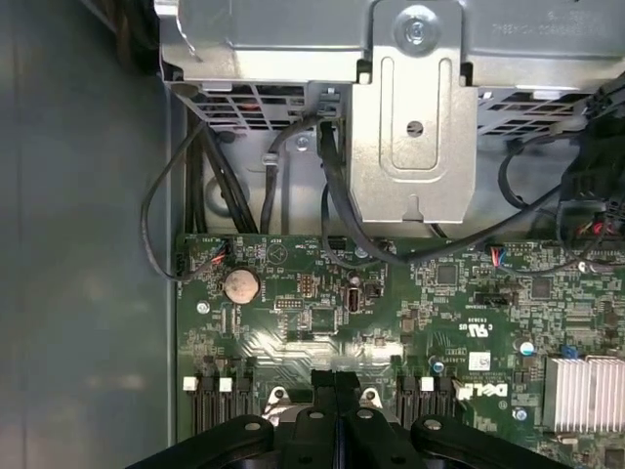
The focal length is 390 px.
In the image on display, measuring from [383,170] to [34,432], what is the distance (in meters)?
0.14

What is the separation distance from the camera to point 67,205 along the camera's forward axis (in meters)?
0.13

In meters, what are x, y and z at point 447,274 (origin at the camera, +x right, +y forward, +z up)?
(0.083, 0.237, -0.021)

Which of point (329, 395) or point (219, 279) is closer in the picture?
point (329, 395)

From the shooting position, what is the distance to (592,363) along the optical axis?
23.3cm

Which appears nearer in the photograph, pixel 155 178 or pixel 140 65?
pixel 140 65

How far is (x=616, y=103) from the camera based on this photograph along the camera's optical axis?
140 millimetres

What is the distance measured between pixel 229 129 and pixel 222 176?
2.9 cm

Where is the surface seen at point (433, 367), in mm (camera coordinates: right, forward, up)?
(74, 236, -79)

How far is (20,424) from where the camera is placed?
0.11 meters

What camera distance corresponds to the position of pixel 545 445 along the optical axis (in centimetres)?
24.3

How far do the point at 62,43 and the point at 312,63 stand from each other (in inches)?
3.40

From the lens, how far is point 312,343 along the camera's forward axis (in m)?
0.24

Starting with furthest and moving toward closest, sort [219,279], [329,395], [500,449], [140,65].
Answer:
1. [219,279]
2. [140,65]
3. [329,395]
4. [500,449]

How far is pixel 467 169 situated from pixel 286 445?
11.7cm

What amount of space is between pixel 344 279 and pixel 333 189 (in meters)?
0.09

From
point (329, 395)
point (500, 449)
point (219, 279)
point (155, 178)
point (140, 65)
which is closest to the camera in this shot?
point (500, 449)

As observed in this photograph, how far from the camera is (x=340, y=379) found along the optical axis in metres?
0.15

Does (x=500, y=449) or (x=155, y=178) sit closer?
(x=500, y=449)

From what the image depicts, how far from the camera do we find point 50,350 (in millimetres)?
121

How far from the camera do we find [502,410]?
0.793ft

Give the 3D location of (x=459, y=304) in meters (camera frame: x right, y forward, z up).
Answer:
(0.091, 0.238, -0.040)

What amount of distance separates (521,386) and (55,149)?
0.899 ft
